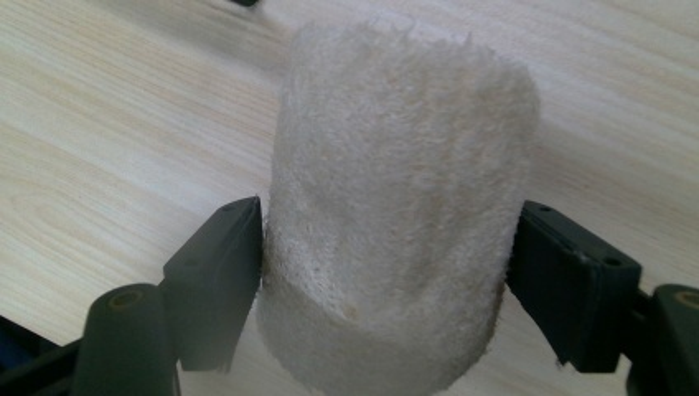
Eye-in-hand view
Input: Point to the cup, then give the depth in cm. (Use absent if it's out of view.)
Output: absent
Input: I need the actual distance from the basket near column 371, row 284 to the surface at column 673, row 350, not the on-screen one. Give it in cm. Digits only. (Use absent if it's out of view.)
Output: absent
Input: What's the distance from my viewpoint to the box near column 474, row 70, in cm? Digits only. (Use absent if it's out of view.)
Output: absent
